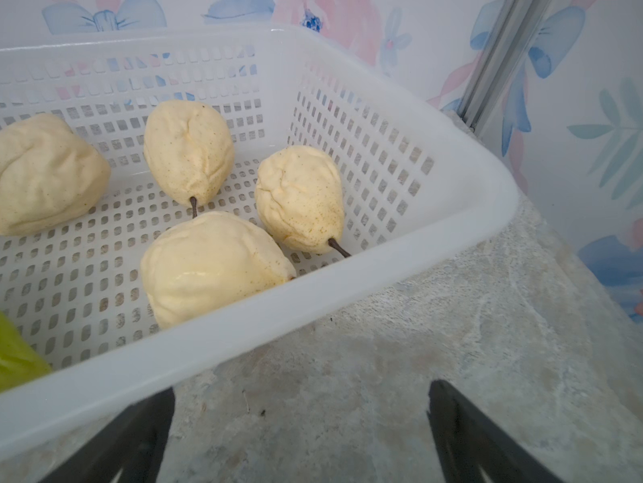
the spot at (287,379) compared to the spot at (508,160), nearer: the spot at (287,379)
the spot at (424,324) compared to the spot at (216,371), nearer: the spot at (216,371)
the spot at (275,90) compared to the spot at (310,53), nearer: the spot at (310,53)
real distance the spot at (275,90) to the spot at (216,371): 0.246 m
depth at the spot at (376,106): 0.186 m
